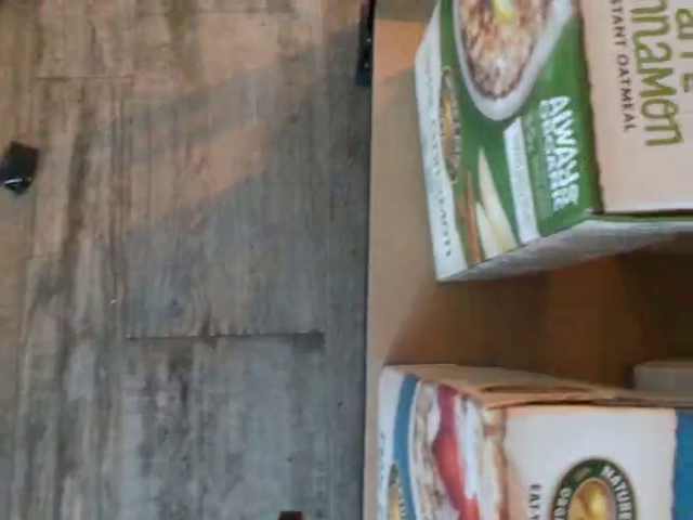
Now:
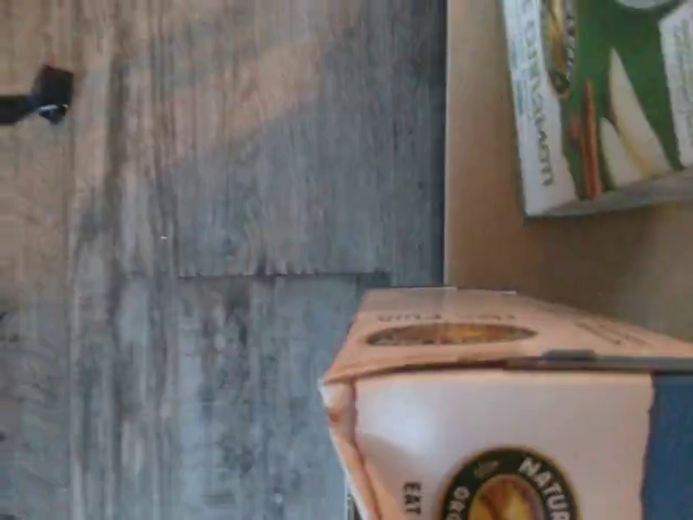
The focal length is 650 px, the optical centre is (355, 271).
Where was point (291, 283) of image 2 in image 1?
[233, 342]
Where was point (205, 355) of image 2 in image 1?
[146, 413]
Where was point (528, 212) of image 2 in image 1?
[439, 278]
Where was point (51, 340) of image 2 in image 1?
[0, 396]
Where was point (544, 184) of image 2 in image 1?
[446, 255]
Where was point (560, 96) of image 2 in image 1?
[452, 182]
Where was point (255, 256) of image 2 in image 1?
[199, 317]
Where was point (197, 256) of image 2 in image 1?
[145, 317]
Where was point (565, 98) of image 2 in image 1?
[455, 183]
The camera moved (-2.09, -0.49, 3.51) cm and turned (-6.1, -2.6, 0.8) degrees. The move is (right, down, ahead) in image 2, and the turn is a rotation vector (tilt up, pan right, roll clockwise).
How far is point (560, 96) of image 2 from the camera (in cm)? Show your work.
Same point in image 1: (452, 182)
Lens distortion: small
Corrected for the turn = (452, 182) rotated by (6.1, 2.6, -0.8) degrees = (483, 108)
Parallax in x = 483 - 560 = -77 px
Pixels from centre = 483 - 355 = 128 px
Depth = (focal length * move right - pixels from centre * move ahead) / parallax = (650 * (-2.09) - 128 * 3.51) / (-77) = (-1358.5 - 449.28) / (-77) = -1807.78 / (-77) = 23.5 cm
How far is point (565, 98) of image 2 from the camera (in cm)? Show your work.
Same point in image 1: (455, 183)
Lens distortion: small
Corrected for the turn = (455, 183) rotated by (6.1, 2.6, -0.8) degrees = (486, 109)
Parallax in x = 486 - 565 = -79 px
Pixels from centre = 486 - 355 = 131 px
Depth = (focal length * move right - pixels from centre * move ahead) / parallax = (650 * (-2.09) - 131 * 3.51) / (-79) = (-1358.5 - 459.81) / (-79) = -1818.31 / (-79) = 23.0 cm
